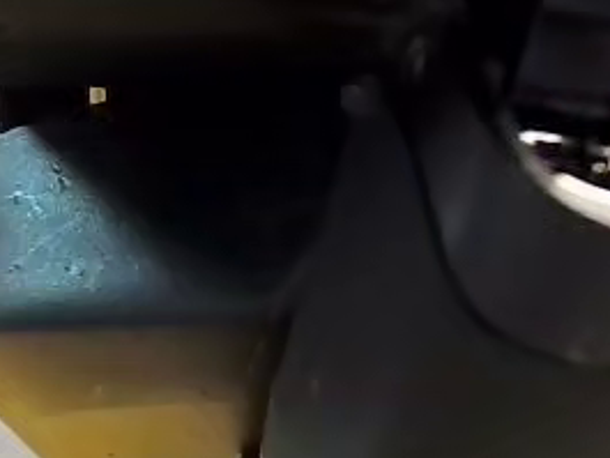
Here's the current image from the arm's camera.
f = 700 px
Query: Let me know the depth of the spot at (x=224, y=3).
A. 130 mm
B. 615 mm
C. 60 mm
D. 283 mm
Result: C
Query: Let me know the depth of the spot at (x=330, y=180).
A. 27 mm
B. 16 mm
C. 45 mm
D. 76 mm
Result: D
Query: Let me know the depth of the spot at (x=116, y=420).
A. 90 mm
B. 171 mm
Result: A
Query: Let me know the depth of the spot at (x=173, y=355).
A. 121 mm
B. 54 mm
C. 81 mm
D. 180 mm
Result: C
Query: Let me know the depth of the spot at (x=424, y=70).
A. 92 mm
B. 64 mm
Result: B
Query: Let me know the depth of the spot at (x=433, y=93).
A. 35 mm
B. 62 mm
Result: B
